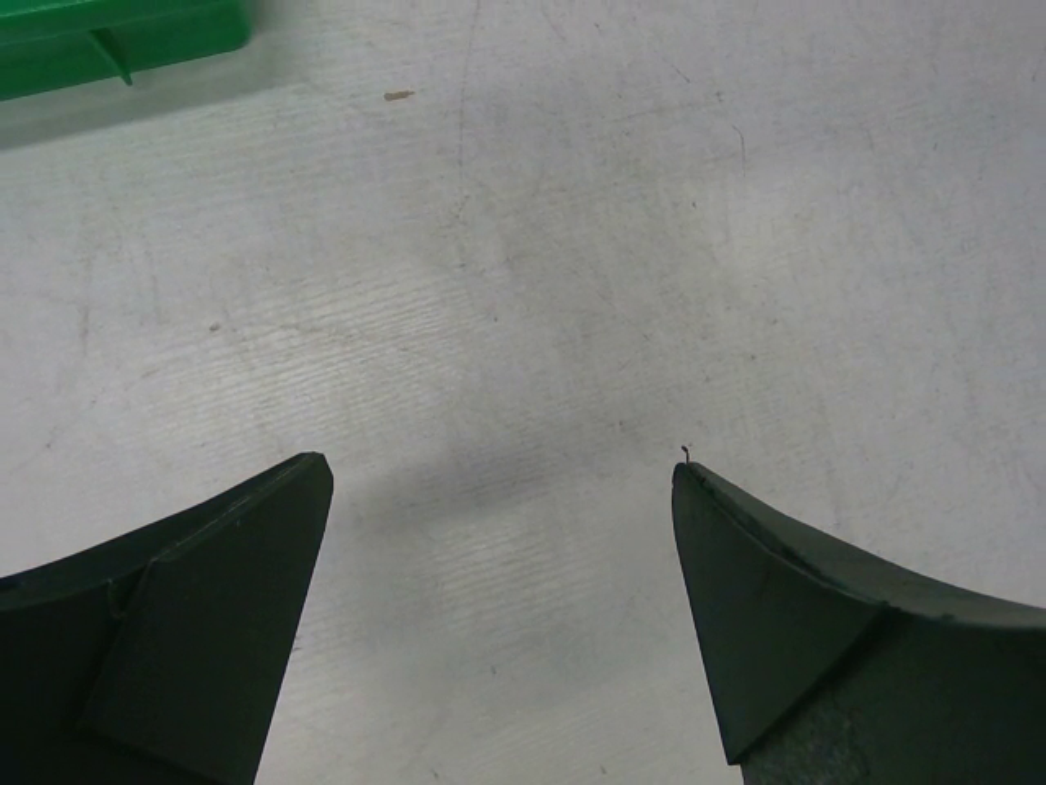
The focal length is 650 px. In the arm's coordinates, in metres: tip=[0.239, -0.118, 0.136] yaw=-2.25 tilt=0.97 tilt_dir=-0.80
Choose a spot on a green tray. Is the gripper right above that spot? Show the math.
Green tray: pixel (56, 41)
Going straight down, the gripper lands at: (458, 460)
Error right in the image ≈ -0.144 m
Error up in the image ≈ 0.141 m
Image right, in the arm's axes = (cos(yaw), sin(yaw)) = (cos(-2.25), sin(-2.25)) = (-0.628, -0.778)
Image up, in the arm's axes = (-sin(yaw), cos(yaw)) = (0.778, -0.628)
Move = error right · image right + error up · image up = -0.144 · (-0.628, -0.778) + 0.141 · (0.778, -0.628) = (0.200, 0.023) m
Goal = tip + move = (0.239, -0.118) + (0.200, 0.023) = (0.439, -0.095) m
Length of the move = √(0.200² + 0.023²) = 0.201 m
Lined up (within 0.02 m)? 0.201 ≥ 0.02, so no
